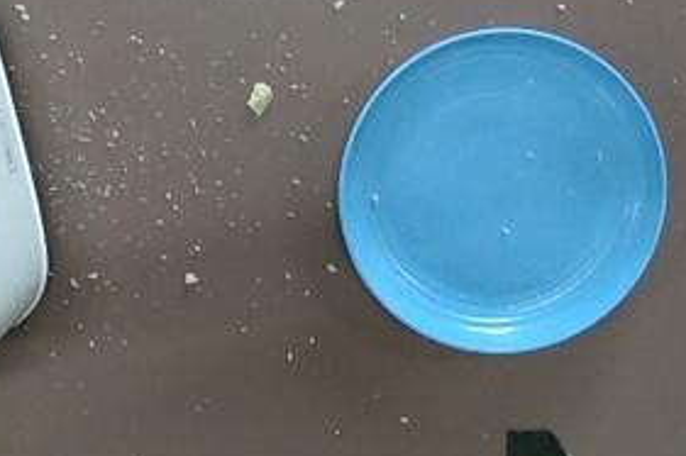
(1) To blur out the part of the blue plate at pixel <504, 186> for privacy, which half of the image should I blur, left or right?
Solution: right
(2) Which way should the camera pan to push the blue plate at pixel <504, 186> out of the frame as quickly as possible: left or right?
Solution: left
